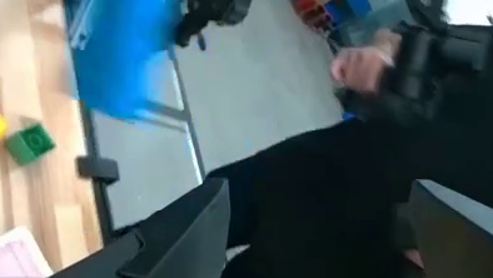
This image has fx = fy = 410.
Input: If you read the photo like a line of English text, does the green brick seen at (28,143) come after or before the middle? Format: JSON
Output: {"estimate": "before"}
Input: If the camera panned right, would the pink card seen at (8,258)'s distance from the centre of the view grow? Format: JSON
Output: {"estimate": "yes"}
